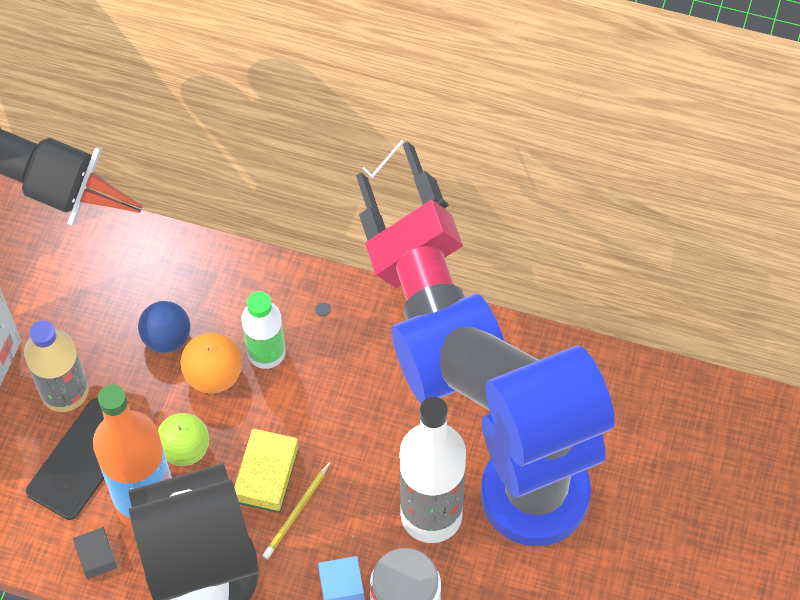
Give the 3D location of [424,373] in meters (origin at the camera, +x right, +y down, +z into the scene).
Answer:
(0.029, 0.086, 2.170)

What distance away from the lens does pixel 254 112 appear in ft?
8.726

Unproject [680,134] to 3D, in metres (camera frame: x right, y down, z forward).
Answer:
(0.363, -0.214, 2.387)

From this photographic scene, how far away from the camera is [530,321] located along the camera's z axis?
240.0cm

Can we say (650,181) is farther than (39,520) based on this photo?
Yes

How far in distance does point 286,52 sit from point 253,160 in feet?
1.013

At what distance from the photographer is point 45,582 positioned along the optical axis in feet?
7.324

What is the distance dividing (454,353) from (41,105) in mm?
985

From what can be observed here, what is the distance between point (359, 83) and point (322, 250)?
495 mm

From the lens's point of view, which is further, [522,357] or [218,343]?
[218,343]

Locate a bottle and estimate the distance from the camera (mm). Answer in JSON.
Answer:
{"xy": [432, 475], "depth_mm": 2083}

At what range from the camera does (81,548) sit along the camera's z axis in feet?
7.304

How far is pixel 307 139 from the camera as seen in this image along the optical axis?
267.8 cm

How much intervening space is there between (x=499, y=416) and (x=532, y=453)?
6.4 centimetres

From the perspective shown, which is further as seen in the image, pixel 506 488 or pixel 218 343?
pixel 218 343

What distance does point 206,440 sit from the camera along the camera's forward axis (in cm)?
227.8

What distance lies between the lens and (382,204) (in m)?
2.772

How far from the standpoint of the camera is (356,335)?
2392 millimetres
